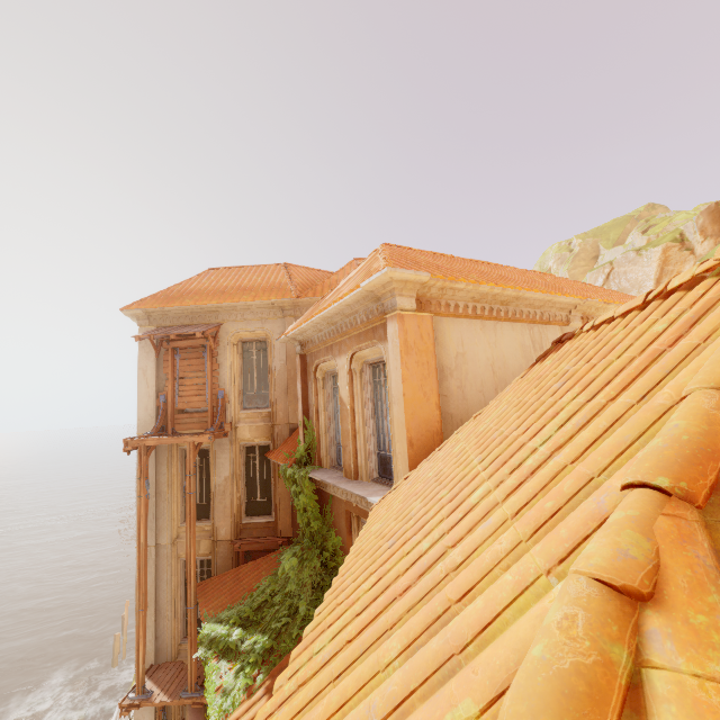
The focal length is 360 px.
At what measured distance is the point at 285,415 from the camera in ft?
42.4

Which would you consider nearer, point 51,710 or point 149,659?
point 149,659

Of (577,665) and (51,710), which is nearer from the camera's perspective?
(577,665)

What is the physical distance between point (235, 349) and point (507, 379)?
968 cm

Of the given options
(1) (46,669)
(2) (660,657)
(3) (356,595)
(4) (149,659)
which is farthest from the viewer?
(1) (46,669)

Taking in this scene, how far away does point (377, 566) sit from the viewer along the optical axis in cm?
275

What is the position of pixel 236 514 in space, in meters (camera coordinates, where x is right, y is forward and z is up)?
(-4.35, 12.73, -5.47)

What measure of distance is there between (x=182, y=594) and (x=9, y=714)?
3593cm

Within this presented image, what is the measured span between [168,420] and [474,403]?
1068cm

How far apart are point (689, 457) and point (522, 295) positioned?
728 cm

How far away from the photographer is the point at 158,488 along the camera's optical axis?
12.8m

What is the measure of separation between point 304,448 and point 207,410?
5.26 meters

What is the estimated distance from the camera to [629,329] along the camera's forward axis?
2.58 meters

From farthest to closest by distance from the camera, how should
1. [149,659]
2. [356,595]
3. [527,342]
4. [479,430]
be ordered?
[149,659] > [527,342] > [479,430] > [356,595]

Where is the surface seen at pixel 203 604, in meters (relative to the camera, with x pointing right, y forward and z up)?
(-4.61, 10.58, -7.19)

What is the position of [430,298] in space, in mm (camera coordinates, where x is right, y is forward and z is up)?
(1343, 6875, 1171)

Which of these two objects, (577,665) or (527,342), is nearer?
(577,665)

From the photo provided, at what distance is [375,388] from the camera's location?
8.23 meters

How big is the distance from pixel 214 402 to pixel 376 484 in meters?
7.68

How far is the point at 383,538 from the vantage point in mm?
3502

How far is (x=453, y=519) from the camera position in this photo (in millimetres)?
2195

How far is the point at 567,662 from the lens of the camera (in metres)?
0.75

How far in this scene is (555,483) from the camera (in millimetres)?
1594
